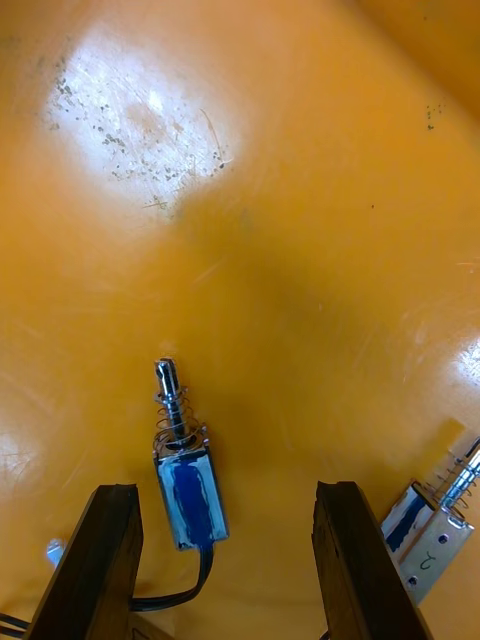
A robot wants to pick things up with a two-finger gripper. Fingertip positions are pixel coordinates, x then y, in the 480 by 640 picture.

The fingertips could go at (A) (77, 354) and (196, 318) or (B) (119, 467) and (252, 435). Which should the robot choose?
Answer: B

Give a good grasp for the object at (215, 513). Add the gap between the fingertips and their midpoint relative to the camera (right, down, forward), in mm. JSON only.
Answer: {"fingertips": [[118, 456], [249, 428]], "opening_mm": 39, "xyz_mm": [-13, 38, 114]}

